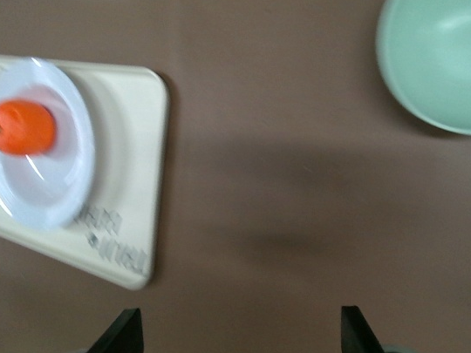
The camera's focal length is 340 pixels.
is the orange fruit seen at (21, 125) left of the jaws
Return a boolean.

true

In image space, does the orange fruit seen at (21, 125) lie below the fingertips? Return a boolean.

False.

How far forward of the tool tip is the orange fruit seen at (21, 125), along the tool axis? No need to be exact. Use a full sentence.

In the gripper's forward direction, the gap from the tips to the orange fruit seen at (21, 125) measures 27 centimeters.

